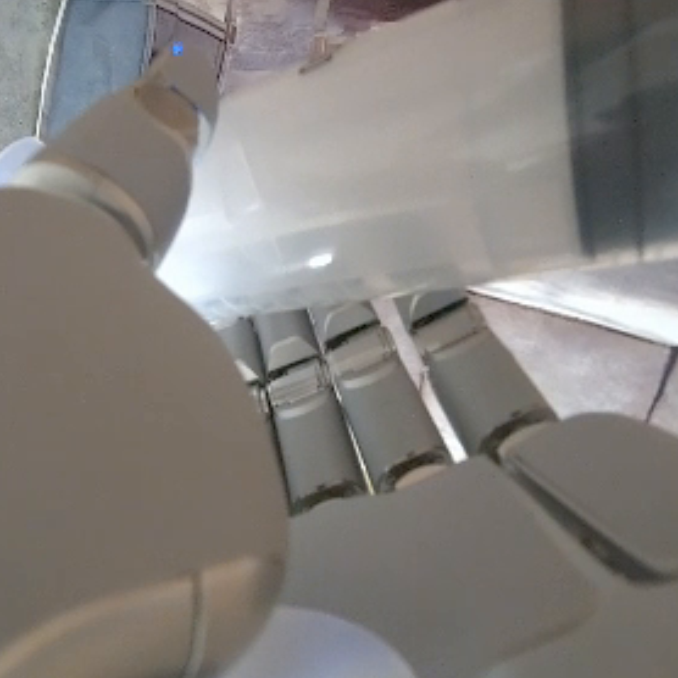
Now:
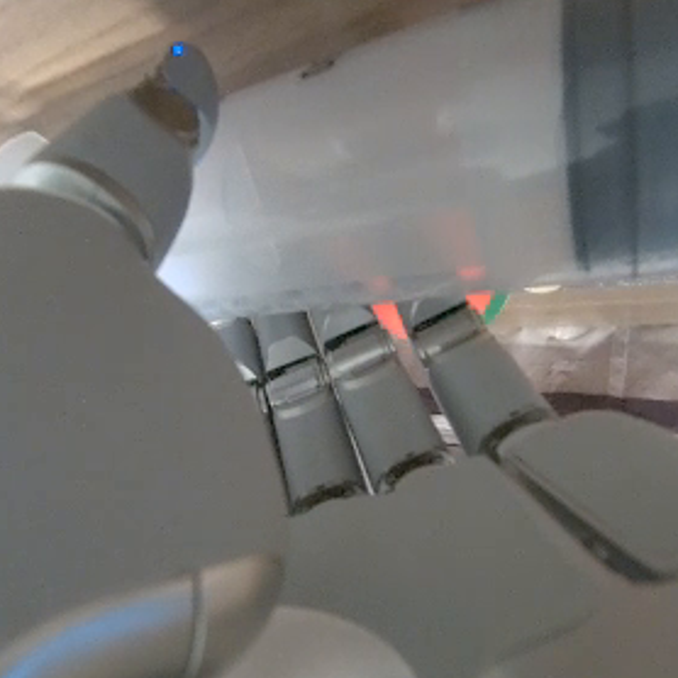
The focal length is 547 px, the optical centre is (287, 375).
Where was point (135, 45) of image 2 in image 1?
out of view
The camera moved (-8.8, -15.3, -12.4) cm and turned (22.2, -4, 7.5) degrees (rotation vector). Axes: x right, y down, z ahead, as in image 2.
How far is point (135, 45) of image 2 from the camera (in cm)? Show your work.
Same point in image 1: out of view, so can't triangulate
Estimated depth ≈ 13.3 cm
